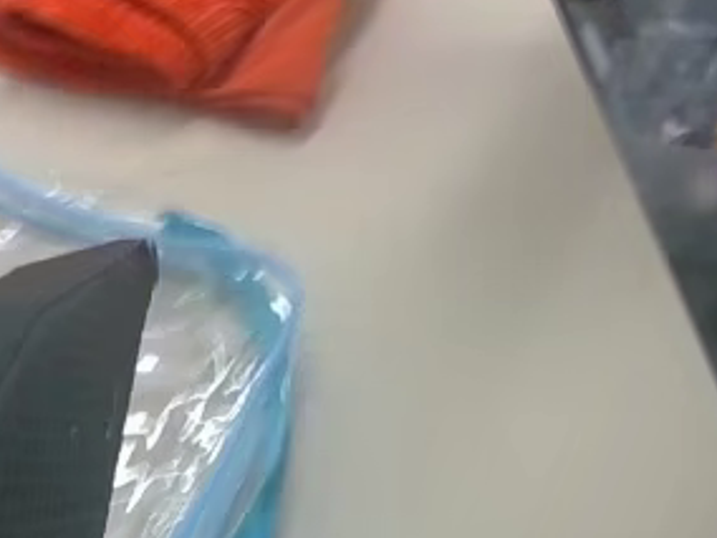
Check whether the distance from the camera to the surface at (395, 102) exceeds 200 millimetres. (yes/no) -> Yes
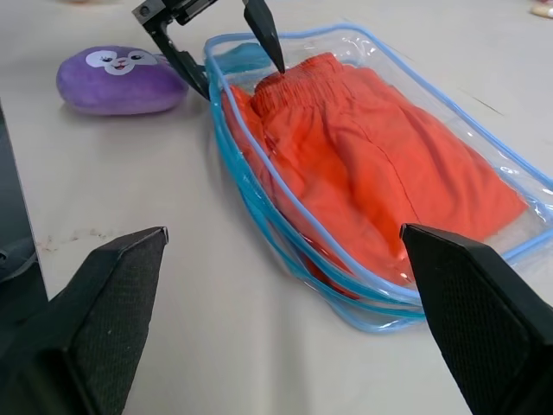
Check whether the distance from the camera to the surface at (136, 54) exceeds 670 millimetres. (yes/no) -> No
